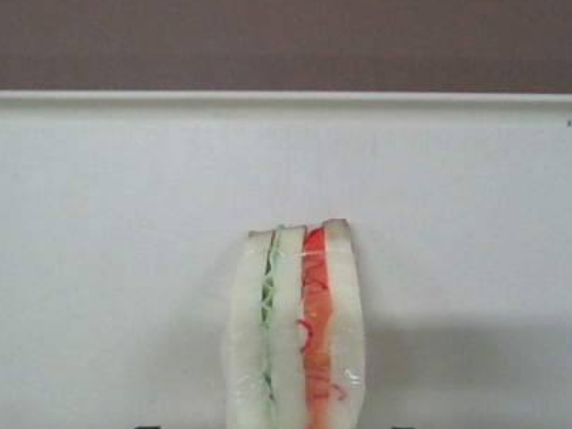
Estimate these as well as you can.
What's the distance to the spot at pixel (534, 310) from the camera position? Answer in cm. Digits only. 24.6
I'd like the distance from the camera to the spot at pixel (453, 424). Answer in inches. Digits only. 9.6
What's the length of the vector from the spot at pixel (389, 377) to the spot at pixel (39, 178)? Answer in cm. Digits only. 18.4
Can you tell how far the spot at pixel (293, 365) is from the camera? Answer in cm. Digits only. 19.4
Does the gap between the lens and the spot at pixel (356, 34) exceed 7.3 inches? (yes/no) yes
